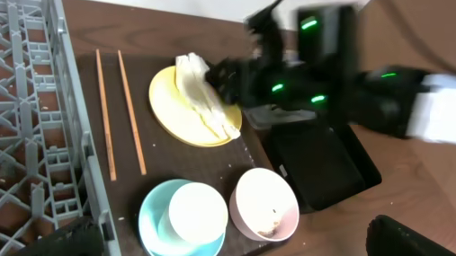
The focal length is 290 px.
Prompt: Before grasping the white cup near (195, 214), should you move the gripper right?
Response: nope

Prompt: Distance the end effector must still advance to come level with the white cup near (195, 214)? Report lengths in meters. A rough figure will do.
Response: The white cup near (195, 214): 0.20 meters.

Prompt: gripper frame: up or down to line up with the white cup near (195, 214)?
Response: It's down.

